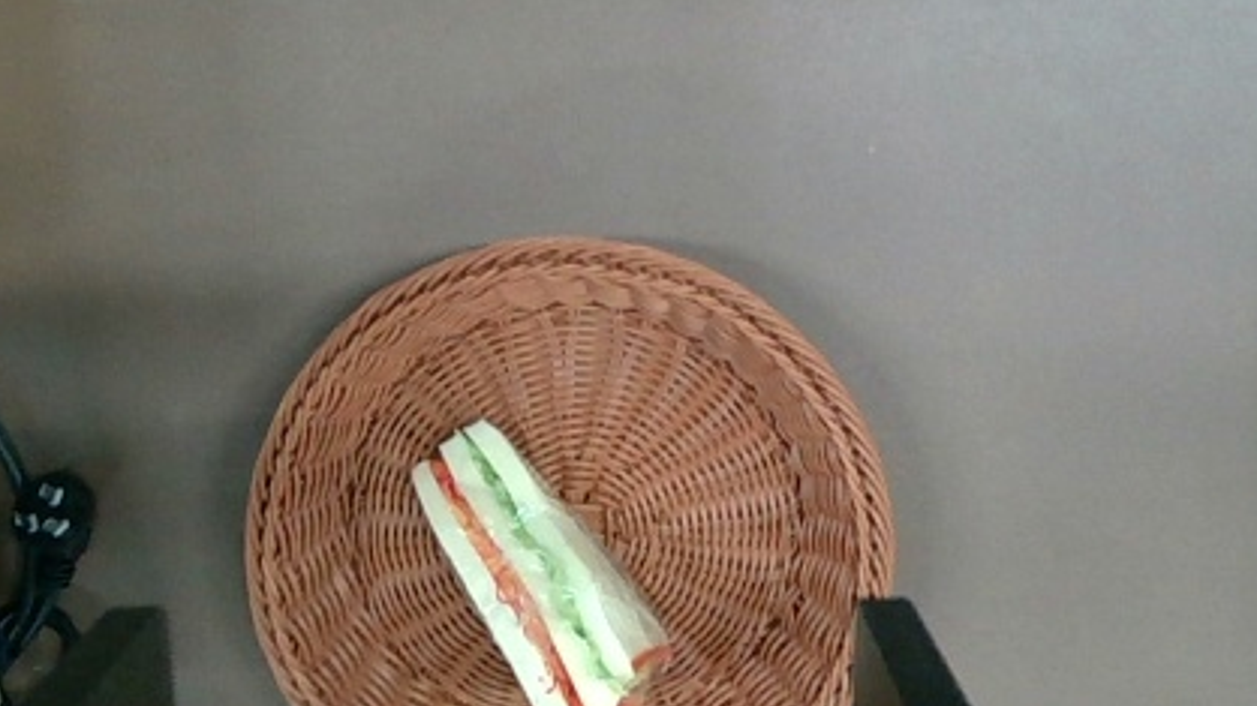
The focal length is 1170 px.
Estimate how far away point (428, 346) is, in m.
0.55
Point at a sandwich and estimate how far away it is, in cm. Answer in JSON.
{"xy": [539, 578], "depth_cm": 49.8}
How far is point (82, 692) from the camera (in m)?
0.12
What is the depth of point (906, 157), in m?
0.57
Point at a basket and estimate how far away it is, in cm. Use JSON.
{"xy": [347, 647], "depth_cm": 55.6}
